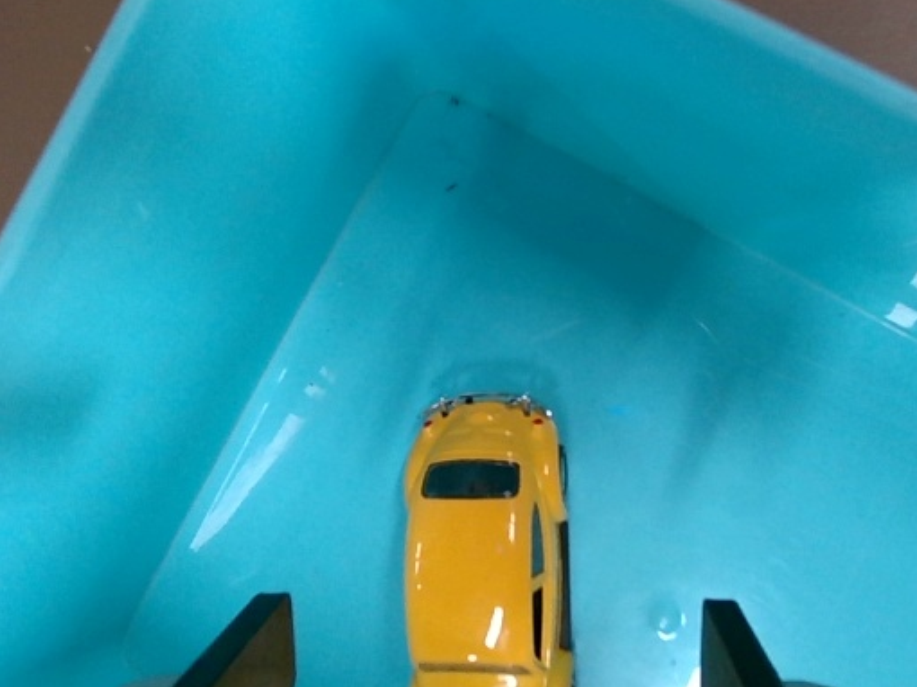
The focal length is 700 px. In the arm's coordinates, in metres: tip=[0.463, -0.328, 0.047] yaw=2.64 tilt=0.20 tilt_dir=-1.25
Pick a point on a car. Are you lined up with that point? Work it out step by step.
Car: pixel (489, 594)
Spot straight below the gripper: (519, 587)
Gap right in the image ≈ -0.008 m
Gap up in the image ≈ -0.002 m
Image right, in the arm's axes = (cos(yaw), sin(yaw)) = (cos(2.64), sin(2.64)) = (-0.877, 0.481)
Image up, in the arm's axes = (-sin(yaw), cos(yaw)) = (-0.481, -0.877)
Move = gap right × image right + gap up × image up = -0.008 × (-0.877, 0.481) + (-0.002) × (-0.481, -0.877) = (0.008, -0.002) m
New position = tip + move = (0.463, -0.328) + (0.008, -0.002) = (0.471, -0.330) m
Length of the move = √(0.008² + (-0.002)²) = 0.008 m
Lined up (within 0.02 m)? 0.008 < 0.02, so yes
